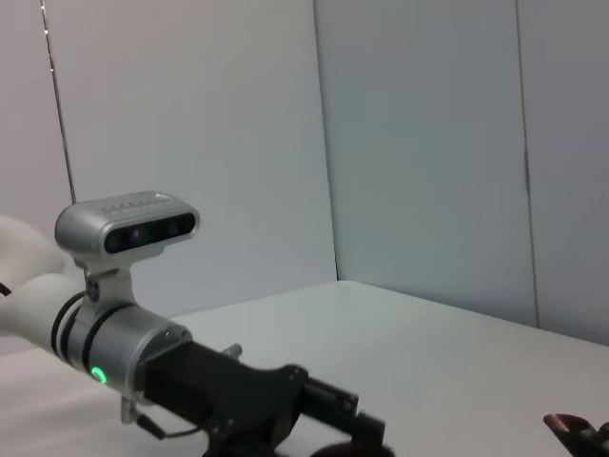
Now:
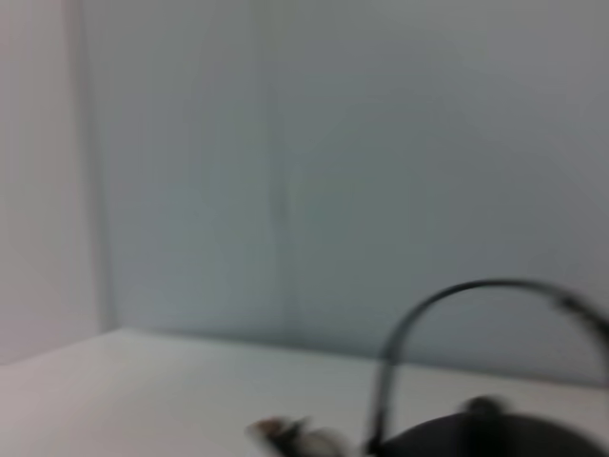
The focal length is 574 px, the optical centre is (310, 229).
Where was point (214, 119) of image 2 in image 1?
[461, 75]
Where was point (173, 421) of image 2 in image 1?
[404, 384]
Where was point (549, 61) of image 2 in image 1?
out of view
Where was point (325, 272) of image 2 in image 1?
[579, 250]
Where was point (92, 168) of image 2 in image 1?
[330, 126]
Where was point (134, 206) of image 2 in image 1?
[367, 164]
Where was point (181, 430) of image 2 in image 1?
[413, 395]
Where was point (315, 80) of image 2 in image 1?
[591, 28]
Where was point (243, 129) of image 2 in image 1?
[493, 86]
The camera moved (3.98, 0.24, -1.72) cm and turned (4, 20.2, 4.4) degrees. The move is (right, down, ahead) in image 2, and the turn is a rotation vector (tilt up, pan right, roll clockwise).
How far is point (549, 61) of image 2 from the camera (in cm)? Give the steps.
In image 1: out of view, so can't triangulate
Depth by eye ≈ 47.4 cm
